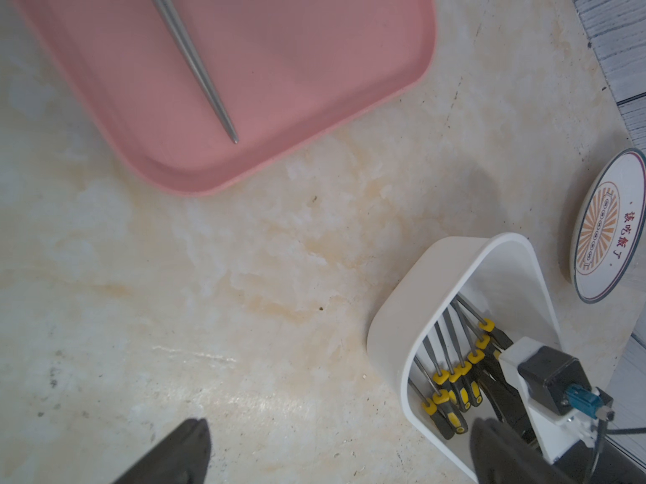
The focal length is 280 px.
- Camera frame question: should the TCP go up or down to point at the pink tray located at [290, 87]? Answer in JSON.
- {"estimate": "up"}
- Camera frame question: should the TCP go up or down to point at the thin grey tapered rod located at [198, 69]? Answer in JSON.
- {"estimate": "up"}
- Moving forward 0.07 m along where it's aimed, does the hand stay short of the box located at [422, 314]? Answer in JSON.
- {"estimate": true}
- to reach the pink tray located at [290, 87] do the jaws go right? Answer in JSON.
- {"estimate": false}
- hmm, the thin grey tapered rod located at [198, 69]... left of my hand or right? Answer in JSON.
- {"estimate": "left"}
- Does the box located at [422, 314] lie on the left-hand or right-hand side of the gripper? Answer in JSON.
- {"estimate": "right"}
